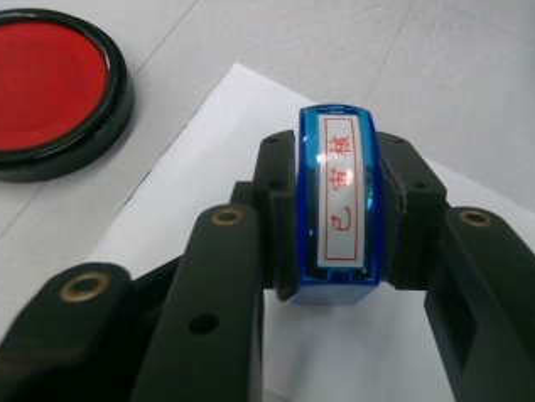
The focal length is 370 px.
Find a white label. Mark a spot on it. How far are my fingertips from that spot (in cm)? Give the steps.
Where the fingertips would meet: pixel (323, 183), depth ≈ 10.8 cm
White label: pixel (340, 240), depth ≈ 9.5 cm
Forward = object depth - fingertip depth = 9.5 - 10.8 = -1.3 cm
Right of the fingertips ≈ 0.4 cm
Down from the fingertips ≈ 1.5 cm
Total distance = √(forward² + right² + down²) = √((-1.3)² + 0.4² + 1.5²) = 2.0 cm
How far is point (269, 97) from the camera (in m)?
0.156
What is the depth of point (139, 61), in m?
0.154
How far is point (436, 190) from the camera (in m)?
0.083
